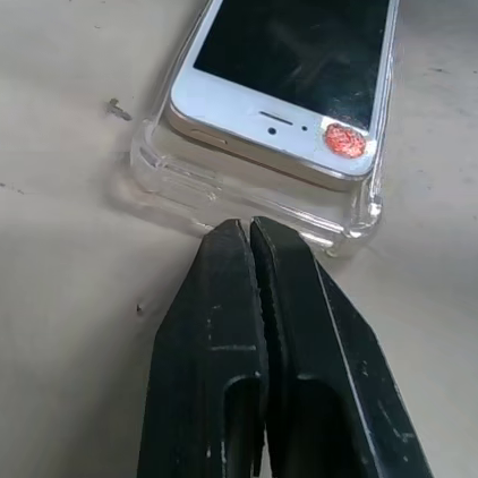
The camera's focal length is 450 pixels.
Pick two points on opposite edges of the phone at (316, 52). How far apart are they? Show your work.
Actual span ≈ 5.8 cm
Edge pixels: (192, 34), (390, 64)
Span in the image = √((390 - 192)² + (64 - 34)²) = 200 px
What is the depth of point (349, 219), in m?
0.107
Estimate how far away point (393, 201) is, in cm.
11.3
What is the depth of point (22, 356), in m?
0.077
